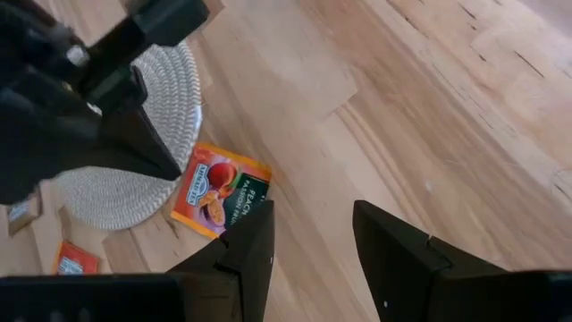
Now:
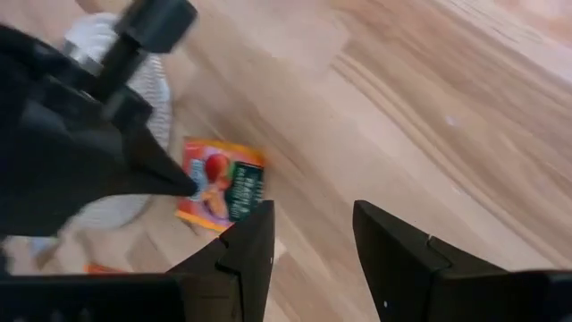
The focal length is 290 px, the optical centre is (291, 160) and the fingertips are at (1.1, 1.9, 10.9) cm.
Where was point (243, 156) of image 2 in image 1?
[251, 169]
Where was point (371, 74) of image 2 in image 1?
[368, 127]
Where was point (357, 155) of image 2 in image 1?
[340, 197]
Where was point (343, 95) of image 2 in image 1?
[340, 139]
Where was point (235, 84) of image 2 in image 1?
[245, 104]
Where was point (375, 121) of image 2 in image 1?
[363, 169]
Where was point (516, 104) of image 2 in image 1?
[486, 185]
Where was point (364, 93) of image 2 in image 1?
[358, 142]
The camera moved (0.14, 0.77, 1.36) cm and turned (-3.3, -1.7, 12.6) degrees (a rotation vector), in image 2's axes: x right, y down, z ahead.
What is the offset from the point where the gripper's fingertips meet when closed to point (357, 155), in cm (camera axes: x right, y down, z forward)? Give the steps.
Same point in image 1: (340, 197)
Lens distortion: small
Without the rotation = (340, 197) rotated by (3.3, 1.7, -12.6) degrees = (354, 168)
Parallax in y = 168 - 155 = 13 px
Pixels from centre = 168 - 160 = 8 px
Depth = (focal length * move down - pixels from centre * move ahead) / parallax = (290 * 0.77 - 8 * 1.36) / 13 = (223.3 - 10.88) / 13 = 212.42 / 13 = 16.3 cm
Right of the camera = (x - centre x) * depth / focal length = (357 - 291) * 16.3 / 290 = 3.7 cm
Down from the camera = (y - centre y) * depth / focal length = (155 - 160) * 16.3 / 290 = -0.3 cm
From the fingertips = (right, down, depth) - fingertips = (3.7, -0.3, 16.3) - (1.1, 1.9, 10.9) = (2.6, -2.2, 5.4) cm
Between the fingers? no
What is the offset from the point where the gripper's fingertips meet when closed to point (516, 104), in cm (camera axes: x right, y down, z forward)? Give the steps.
Same point in image 1: (486, 185)
Lens distortion: small
Without the rotation = (486, 185) rotated by (3.3, 1.7, -12.6) degrees = (498, 124)
Parallax in y = 124 - 104 = 20 px
Pixels from centre = 124 - 160 = -36 px
Depth = (focal length * move down - pixels from centre * move ahead) / parallax = (290 * 0.77 - (-36) * 1.36) / 20 = (223.3 - (-48.96)) / 20 = 272.26 / 20 = 13.6 cm
Right of the camera: about 10.7 cm
Down from the camera: about -2.7 cm
From the fingertips = (right, down, depth) - fingertips = (10.7, -2.7, 13.6) - (1.1, 1.9, 10.9) = (9.6, -4.6, 2.7) cm
Between the fingers? no
